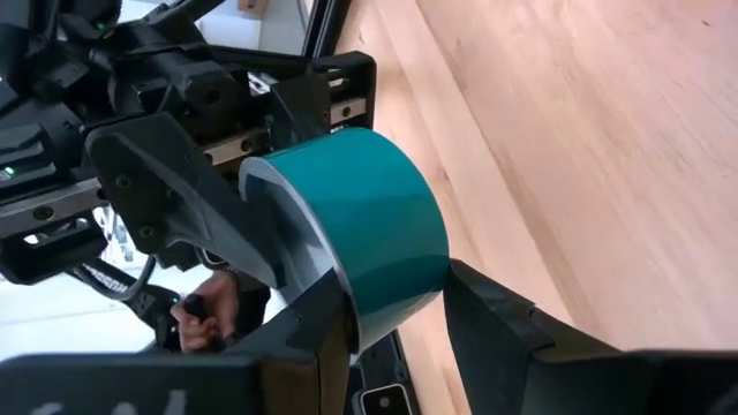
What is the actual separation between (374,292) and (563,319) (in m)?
0.159

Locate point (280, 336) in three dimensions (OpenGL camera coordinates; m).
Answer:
(-0.014, -0.021, -0.063)

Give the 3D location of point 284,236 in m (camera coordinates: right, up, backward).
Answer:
(-0.029, -0.010, -0.130)

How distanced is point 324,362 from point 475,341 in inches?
1.33

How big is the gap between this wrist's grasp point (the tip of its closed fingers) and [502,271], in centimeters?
15.5

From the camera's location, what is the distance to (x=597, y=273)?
0.600 feet

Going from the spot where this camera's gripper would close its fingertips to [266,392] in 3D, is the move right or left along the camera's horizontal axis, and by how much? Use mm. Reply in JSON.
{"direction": "left", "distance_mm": 21}

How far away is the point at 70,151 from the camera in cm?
14.5

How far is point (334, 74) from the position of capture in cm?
19.1

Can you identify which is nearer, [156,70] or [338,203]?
[338,203]

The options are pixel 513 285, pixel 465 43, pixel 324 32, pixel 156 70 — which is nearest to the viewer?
pixel 156 70

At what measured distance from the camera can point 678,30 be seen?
149 mm

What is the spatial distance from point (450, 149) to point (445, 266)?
202mm

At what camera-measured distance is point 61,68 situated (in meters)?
0.176

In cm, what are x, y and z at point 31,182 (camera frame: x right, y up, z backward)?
(-12.6, 1.0, -13.9)

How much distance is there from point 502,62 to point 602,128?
83 millimetres

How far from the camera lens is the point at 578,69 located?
0.189 m

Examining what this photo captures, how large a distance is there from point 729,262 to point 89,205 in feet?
0.809

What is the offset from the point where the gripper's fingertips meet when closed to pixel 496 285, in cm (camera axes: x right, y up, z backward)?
(1.9, 0.1, 2.4)

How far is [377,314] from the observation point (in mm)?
93

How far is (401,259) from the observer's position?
0.094m

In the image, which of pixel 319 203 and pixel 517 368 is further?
pixel 319 203

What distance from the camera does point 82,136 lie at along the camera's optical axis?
14.7 cm

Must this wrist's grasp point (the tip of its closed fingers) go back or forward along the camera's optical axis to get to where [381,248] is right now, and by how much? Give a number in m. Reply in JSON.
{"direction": "back", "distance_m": 0.018}

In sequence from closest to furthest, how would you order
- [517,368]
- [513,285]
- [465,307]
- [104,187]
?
[517,368]
[465,307]
[104,187]
[513,285]

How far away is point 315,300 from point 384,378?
1.033ft

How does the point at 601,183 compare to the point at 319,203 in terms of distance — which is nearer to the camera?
the point at 319,203
